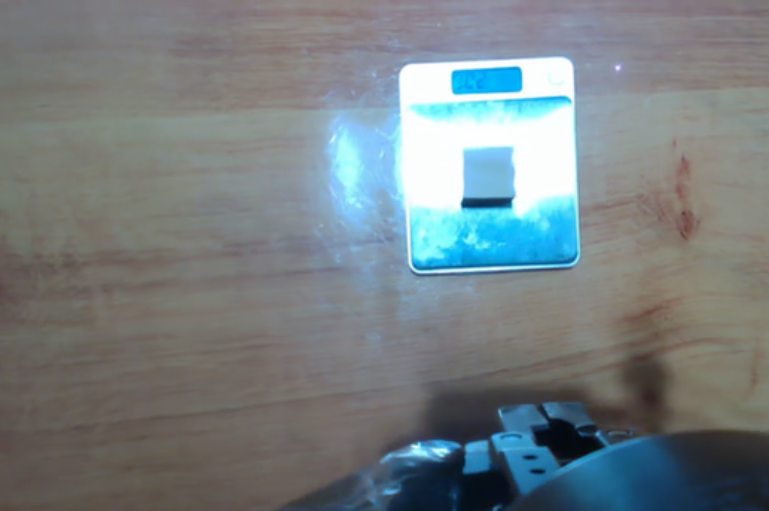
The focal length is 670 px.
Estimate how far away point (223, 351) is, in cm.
42.3
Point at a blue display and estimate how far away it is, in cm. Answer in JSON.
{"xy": [485, 79], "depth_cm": 41.1}
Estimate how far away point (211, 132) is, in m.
0.42
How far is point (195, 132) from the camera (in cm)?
42.2
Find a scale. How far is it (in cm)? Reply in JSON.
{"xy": [445, 236], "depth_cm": 40.9}
